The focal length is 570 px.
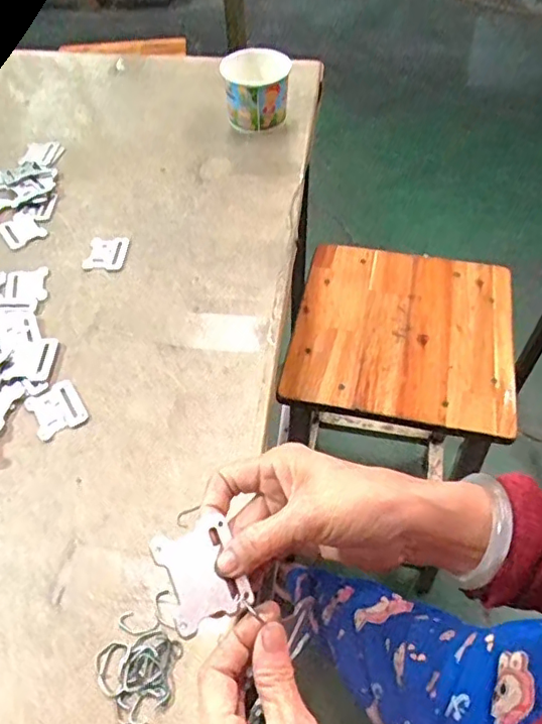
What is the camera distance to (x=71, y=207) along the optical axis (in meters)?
0.694

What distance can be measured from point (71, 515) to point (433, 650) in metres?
0.384

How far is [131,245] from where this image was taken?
65.2cm

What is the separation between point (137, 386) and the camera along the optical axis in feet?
1.746

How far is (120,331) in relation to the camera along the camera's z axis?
576 millimetres

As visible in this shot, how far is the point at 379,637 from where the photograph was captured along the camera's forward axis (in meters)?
0.663

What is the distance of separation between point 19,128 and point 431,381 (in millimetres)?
664

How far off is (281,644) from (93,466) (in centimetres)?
25.9

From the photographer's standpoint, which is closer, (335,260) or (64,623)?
(64,623)

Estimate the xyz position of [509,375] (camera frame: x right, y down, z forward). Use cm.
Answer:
(29.8, 1.7, 71.1)

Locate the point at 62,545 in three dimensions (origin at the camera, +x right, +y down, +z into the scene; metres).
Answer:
(-0.163, 0.143, 0.445)

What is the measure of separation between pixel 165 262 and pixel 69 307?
0.377 feet

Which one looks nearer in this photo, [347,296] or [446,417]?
[446,417]

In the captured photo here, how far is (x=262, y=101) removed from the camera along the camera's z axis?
0.735m

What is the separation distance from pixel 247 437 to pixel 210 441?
33mm

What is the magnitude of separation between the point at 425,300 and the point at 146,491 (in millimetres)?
498

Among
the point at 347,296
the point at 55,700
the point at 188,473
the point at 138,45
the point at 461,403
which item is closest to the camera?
the point at 55,700

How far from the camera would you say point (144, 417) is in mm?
513

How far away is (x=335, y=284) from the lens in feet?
2.711

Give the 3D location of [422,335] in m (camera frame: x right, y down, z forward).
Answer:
(0.206, -0.036, 0.771)

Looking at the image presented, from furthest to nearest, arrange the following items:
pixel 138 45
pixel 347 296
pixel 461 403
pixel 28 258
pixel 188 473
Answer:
pixel 138 45, pixel 347 296, pixel 461 403, pixel 28 258, pixel 188 473

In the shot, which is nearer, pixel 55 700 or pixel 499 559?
pixel 499 559

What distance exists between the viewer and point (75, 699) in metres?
0.381
